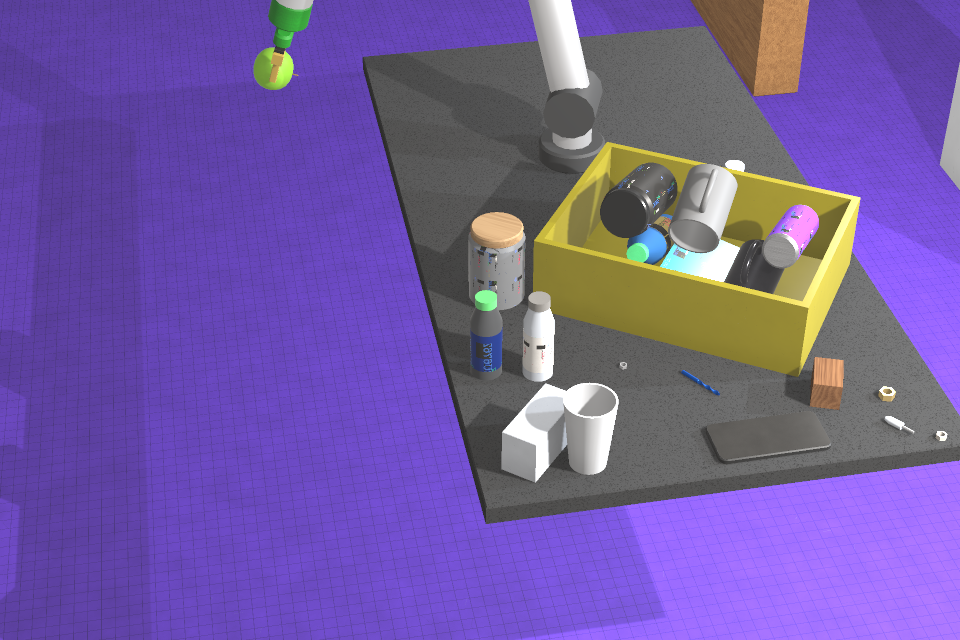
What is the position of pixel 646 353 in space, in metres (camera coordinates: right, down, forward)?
(0.236, 0.048, 2.285)

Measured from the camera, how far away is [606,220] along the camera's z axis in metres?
2.340

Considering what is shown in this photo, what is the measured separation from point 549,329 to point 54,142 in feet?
7.443

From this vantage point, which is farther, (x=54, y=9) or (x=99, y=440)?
(x=54, y=9)

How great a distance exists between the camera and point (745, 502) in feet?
9.899

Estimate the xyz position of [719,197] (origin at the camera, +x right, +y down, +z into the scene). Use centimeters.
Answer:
(35.1, -17.9, 235.9)

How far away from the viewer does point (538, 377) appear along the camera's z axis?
87.82 inches

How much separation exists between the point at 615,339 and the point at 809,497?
2.912 feet

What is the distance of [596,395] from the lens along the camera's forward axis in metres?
2.072

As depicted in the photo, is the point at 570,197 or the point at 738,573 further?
the point at 738,573

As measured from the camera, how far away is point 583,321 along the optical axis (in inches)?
92.33

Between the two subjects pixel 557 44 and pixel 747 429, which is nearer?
pixel 747 429

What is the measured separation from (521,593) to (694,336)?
2.489 ft

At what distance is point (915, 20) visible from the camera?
15.085 ft

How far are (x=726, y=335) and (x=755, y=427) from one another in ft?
0.538

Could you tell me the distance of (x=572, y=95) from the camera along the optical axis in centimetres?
258.7

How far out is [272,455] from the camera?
3.127 metres
